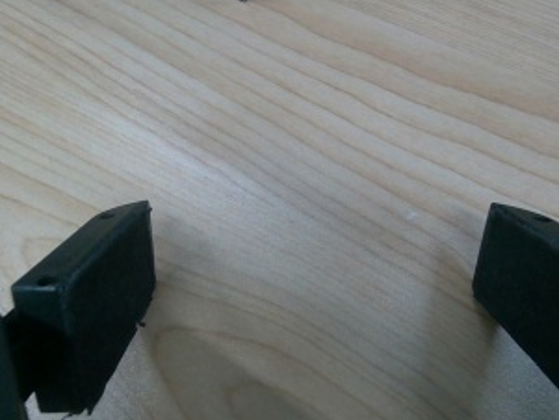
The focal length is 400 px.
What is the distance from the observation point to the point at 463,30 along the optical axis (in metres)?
0.14

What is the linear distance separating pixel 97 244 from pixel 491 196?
10.3cm

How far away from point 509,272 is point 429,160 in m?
0.05

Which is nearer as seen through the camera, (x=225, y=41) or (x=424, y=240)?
(x=424, y=240)

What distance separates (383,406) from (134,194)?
8.4 centimetres

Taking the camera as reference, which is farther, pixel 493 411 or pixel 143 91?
pixel 143 91

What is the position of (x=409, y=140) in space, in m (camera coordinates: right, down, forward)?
(0.040, -0.021, 0.123)

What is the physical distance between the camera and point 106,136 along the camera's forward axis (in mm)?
123

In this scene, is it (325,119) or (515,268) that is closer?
(515,268)

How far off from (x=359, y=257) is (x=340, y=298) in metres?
0.01

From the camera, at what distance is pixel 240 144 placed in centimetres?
12.2

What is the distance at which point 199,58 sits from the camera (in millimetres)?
138

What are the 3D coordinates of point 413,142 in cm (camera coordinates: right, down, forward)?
(4.1, -2.1, 12.3)

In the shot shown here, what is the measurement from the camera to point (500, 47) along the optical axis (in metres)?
0.14

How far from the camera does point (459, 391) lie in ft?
0.30

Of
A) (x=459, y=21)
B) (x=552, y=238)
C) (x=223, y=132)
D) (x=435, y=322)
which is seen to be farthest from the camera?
(x=459, y=21)

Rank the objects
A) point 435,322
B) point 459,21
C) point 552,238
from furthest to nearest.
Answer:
point 459,21 > point 435,322 > point 552,238

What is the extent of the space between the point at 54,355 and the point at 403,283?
7.8 cm

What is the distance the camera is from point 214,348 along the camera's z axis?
0.10 m

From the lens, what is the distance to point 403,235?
0.11m

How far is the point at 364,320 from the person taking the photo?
0.324 feet

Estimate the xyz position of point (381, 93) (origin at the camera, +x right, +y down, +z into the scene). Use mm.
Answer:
(33, -38, 132)

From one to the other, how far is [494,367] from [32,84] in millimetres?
159
